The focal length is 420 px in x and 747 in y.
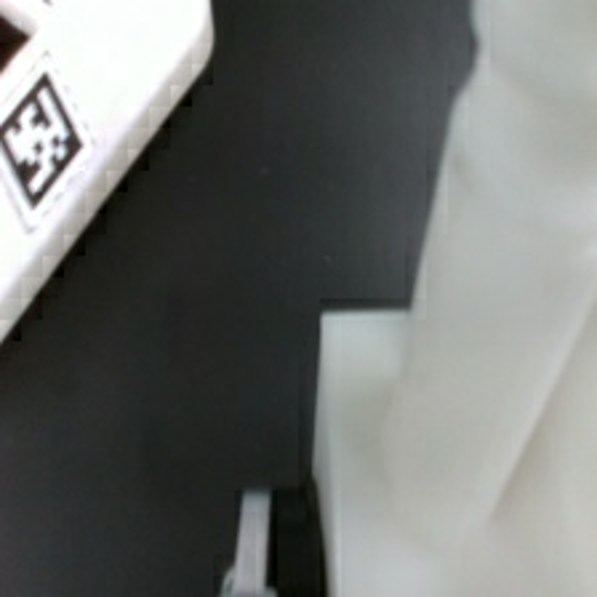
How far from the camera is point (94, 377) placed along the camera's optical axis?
0.487 feet

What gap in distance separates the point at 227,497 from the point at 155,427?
0.03 meters

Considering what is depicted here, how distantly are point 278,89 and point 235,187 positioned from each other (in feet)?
0.10

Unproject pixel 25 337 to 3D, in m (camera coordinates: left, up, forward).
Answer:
(0.097, -0.009, 0.148)

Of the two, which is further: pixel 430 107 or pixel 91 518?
pixel 430 107

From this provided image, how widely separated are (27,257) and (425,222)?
0.457ft

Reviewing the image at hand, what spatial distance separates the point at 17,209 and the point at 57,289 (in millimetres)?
22

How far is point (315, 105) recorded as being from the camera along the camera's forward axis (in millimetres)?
169

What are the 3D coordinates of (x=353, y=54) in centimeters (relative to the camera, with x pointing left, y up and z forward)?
(-2.1, 5.5, 17.4)

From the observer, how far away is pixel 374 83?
17.3cm

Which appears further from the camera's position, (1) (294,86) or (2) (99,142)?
(1) (294,86)

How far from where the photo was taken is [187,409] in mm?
150

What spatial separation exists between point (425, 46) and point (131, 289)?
129 mm

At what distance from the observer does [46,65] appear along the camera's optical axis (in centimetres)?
14.0

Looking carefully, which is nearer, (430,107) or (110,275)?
(110,275)

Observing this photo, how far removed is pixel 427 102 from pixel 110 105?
0.396 feet

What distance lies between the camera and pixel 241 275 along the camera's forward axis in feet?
0.52

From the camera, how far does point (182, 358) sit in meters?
0.15

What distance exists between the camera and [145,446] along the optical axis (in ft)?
0.48

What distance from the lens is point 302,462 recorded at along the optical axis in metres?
0.15

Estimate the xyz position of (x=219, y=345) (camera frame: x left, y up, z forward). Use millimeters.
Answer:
(30, -11, 154)
